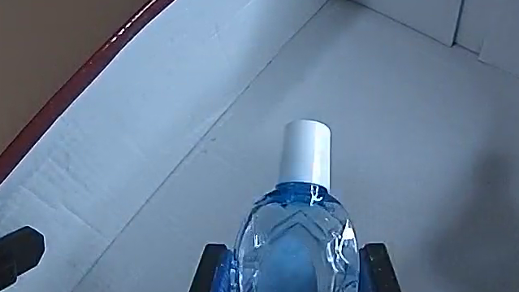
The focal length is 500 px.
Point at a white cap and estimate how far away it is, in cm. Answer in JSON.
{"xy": [306, 141], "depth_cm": 13.3}
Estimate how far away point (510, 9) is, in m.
0.230
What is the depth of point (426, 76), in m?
0.272
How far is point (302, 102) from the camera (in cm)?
27.3
